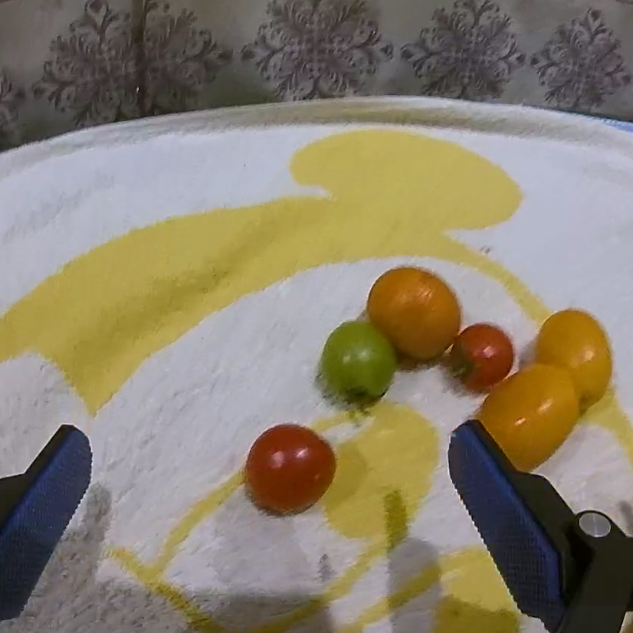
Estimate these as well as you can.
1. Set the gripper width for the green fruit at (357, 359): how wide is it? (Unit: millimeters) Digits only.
28
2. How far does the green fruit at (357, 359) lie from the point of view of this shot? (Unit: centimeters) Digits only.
16.8
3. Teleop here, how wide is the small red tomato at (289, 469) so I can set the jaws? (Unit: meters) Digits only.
0.027
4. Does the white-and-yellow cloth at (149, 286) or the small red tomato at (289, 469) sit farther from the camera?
white-and-yellow cloth
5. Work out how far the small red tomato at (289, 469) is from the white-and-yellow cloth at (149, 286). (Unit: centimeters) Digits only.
11.4
